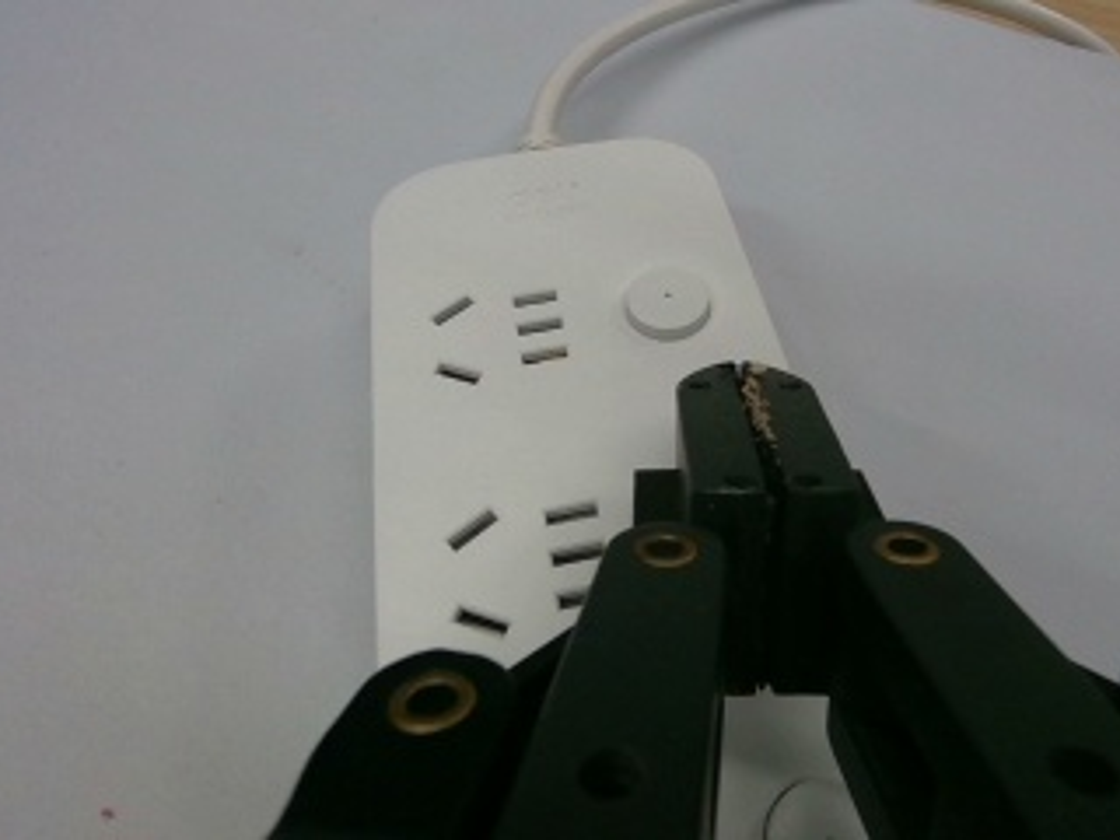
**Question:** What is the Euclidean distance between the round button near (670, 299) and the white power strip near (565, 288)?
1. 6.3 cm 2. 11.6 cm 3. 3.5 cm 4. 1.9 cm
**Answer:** 4

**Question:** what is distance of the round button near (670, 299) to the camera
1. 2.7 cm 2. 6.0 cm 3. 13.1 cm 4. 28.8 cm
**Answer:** 3

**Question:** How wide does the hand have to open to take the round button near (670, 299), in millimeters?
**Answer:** 15 mm

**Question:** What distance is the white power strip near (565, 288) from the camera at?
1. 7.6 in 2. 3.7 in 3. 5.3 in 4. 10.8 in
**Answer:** 3

